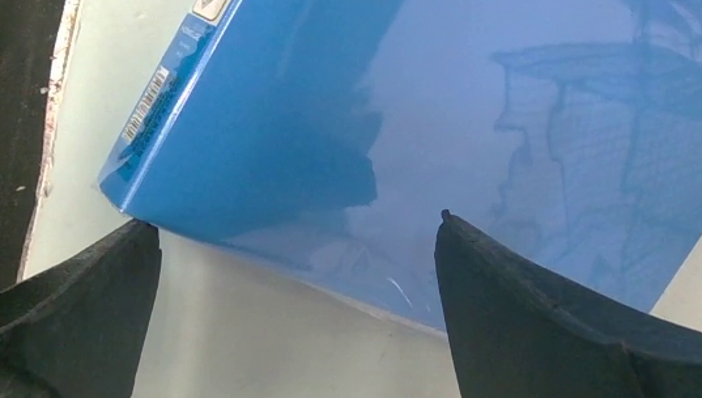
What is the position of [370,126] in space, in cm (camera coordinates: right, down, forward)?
(0.5, -2.1, 16.1)

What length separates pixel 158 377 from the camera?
0.18m

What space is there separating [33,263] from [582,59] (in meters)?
0.18

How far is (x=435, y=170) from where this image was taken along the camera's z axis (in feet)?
0.59

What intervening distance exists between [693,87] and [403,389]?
15.9 cm

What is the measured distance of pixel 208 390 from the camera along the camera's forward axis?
188mm

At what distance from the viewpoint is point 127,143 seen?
142 millimetres

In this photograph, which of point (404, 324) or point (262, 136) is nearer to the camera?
point (262, 136)

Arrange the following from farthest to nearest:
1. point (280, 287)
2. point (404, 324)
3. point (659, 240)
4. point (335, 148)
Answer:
1. point (659, 240)
2. point (404, 324)
3. point (280, 287)
4. point (335, 148)

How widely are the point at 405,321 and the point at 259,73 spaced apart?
102mm

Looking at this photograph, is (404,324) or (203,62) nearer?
(203,62)

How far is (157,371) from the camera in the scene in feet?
0.58

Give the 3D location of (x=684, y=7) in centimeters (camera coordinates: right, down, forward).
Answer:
(11.8, -6.8, 20.5)

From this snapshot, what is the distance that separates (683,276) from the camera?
0.874ft

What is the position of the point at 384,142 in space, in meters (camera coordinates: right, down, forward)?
(0.009, -0.017, 0.166)

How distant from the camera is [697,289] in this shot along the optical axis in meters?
0.27

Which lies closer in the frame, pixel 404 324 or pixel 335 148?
pixel 335 148

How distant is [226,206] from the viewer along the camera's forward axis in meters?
0.15

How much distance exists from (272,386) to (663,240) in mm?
169

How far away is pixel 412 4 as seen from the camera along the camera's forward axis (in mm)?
155

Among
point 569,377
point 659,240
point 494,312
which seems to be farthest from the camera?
point 659,240

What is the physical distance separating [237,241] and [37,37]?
0.07 m
